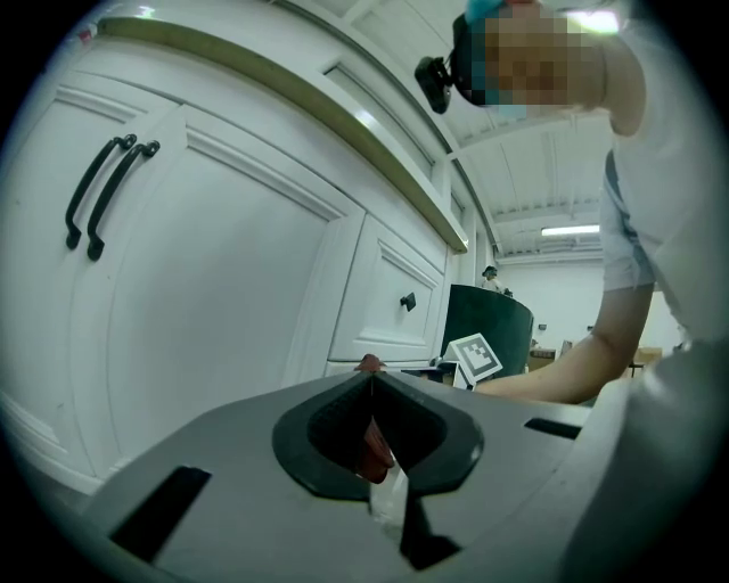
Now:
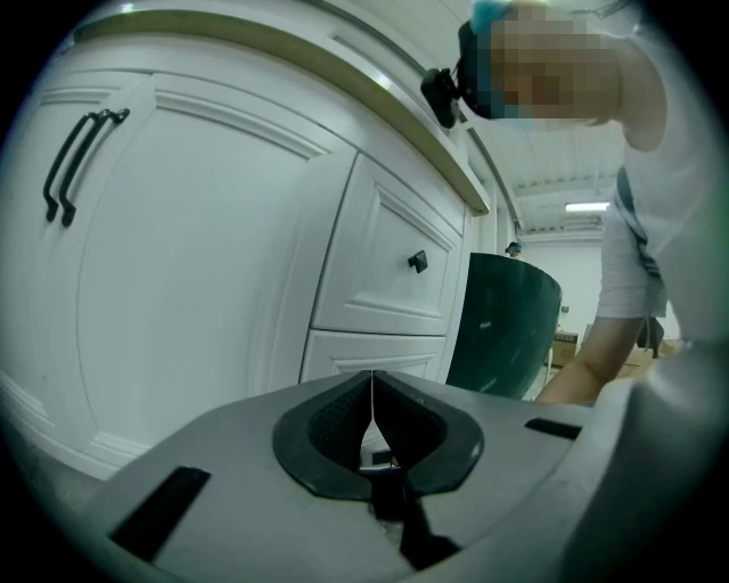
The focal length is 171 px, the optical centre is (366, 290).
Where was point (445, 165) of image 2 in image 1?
[433, 216]
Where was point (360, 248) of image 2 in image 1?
[365, 295]
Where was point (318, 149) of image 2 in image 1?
[336, 212]
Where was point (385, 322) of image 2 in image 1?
[382, 353]
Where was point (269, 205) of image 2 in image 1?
[299, 263]
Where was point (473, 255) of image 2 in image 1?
[453, 287]
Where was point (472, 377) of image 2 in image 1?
hidden
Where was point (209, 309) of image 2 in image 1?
[249, 349]
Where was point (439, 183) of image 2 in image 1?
[426, 231]
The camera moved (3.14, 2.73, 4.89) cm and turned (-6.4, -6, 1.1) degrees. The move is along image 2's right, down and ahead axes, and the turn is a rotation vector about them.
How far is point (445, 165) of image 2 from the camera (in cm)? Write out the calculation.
In image 1: (433, 216)
Lens distortion: too large to triangulate
Depth by eye ≈ 25.9 cm
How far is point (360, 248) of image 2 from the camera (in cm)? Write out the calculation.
In image 1: (365, 295)
Lens distortion: small
Without the rotation = (365, 295) rotated by (6.4, 6, -1.1) degrees = (383, 276)
Disparity in y = 276 − 248 = 28 px
Pixels from centre = 276 − 290 = -14 px
Depth = (focal length × move down − pixels from centre × move ahead) ÷ disparity = (171 × 2.73 − (-14) × 4.89) ÷ 28 = (466.83 − (-68.46)) ÷ 28 = 535.29 ÷ 28 = 19.1 cm
